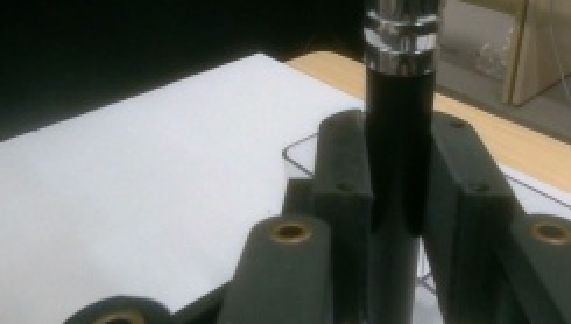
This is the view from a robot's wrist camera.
In the depth comparison of the point at (432, 143) and the point at (189, 1), the closer one is the point at (432, 143).
The distance from the camera to the rod near (402, 127) is 73 mm.
Depth comparison of the point at (413, 15) and the point at (87, 145): the farther is the point at (87, 145).
Relative to the camera, the point at (548, 243) sits at a depth of 63 mm.
The point at (271, 99) sits 499 mm from the camera.
The depth of the point at (534, 250) is 62 mm.
The rod near (402, 127) and the point at (87, 145) sit about 420 mm from each other.
